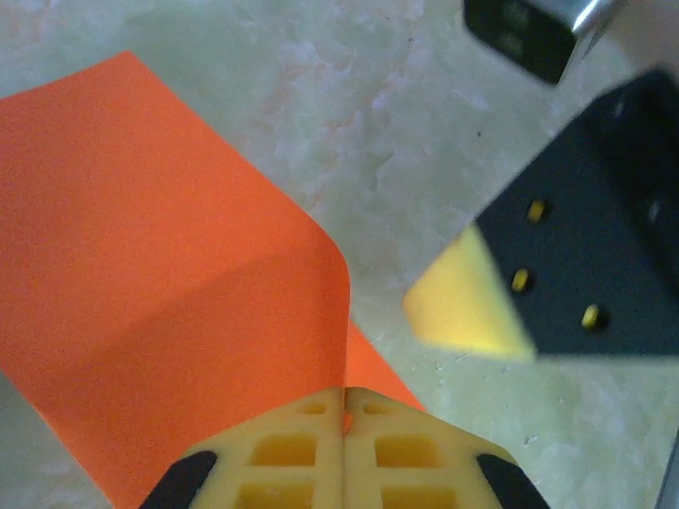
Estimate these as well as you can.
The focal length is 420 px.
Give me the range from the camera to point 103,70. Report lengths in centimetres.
Its depth is about 16.7 cm.
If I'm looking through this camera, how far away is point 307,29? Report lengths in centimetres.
Estimated at 22.3 cm.
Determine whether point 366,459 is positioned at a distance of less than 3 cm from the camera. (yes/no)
no
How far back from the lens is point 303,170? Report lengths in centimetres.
19.0 cm from the camera.
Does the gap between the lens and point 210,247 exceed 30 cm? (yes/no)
no
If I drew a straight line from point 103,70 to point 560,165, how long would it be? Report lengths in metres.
Looks like 0.172 m.
